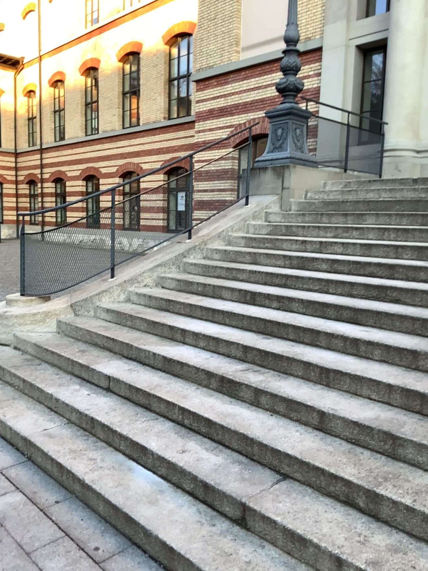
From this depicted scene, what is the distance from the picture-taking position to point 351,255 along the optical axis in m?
4.63

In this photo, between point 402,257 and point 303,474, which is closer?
point 303,474

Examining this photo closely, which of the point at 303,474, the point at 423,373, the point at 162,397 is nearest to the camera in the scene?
the point at 303,474

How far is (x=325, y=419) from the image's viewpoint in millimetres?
2846

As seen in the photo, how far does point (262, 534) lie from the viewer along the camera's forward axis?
7.68 ft

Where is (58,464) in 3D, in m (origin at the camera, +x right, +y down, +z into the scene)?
(-0.95, 1.09, 3.11)

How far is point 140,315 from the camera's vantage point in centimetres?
484

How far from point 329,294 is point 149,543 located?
7.94ft

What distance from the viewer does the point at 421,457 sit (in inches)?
96.3

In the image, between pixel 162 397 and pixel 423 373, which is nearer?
pixel 423 373

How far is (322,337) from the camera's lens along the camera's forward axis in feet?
12.0

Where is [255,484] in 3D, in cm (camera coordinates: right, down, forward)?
(21, 99, 254)

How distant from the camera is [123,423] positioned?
10.9 ft

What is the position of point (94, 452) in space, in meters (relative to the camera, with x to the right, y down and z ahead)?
(-0.74, 1.03, 3.15)

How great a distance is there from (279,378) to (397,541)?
1.33 metres

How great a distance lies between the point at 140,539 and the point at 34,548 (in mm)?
512

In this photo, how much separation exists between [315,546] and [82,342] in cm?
304

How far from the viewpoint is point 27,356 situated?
4750 mm

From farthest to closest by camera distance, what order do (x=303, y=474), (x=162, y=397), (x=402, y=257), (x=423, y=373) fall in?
(x=402, y=257) > (x=162, y=397) > (x=423, y=373) > (x=303, y=474)

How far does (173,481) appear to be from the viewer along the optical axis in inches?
110

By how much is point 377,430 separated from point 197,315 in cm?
212

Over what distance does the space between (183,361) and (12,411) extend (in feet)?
4.43
